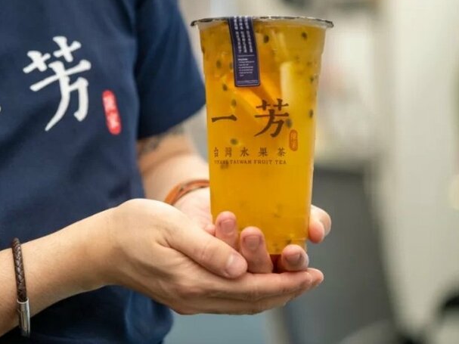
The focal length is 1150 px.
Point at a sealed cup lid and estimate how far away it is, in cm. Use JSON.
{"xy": [274, 19], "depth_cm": 74.0}
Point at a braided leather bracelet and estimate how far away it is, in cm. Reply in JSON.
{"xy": [21, 289], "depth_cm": 81.4}
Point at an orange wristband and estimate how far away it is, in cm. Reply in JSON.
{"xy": [184, 190], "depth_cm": 94.2}
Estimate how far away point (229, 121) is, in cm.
76.1
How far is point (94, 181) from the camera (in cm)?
91.7
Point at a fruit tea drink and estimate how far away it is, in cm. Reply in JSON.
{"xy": [263, 119], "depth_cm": 75.3}
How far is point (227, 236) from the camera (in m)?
0.76
